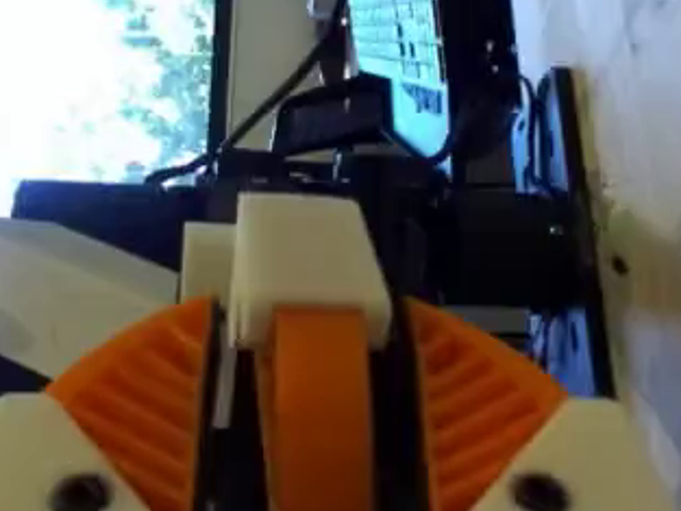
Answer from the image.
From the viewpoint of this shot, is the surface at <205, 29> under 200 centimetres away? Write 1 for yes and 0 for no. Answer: 0
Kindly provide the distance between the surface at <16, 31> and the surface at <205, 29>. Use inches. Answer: I'd say 26.3 inches.
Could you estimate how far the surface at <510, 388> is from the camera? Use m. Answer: The surface at <510, 388> sits about 0.165 metres away.
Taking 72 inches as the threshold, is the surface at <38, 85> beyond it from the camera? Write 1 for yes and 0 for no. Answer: 1
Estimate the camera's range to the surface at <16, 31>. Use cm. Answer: The depth is 279.5 centimetres.
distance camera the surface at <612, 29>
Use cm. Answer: Its depth is about 40.3 centimetres.
